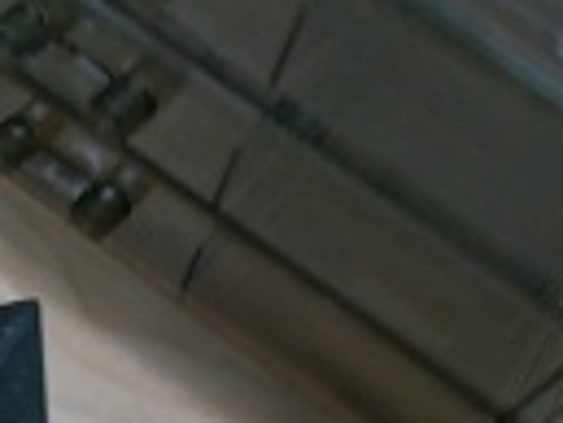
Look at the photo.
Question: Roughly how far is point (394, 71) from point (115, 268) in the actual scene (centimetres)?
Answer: about 9.5 cm

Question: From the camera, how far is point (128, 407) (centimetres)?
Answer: about 20.2 cm

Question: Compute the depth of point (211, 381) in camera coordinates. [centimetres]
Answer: about 21.2 cm

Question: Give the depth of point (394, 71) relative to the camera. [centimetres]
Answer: about 15.5 cm

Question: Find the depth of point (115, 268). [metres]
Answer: about 0.222 m

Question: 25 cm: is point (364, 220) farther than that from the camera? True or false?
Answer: false

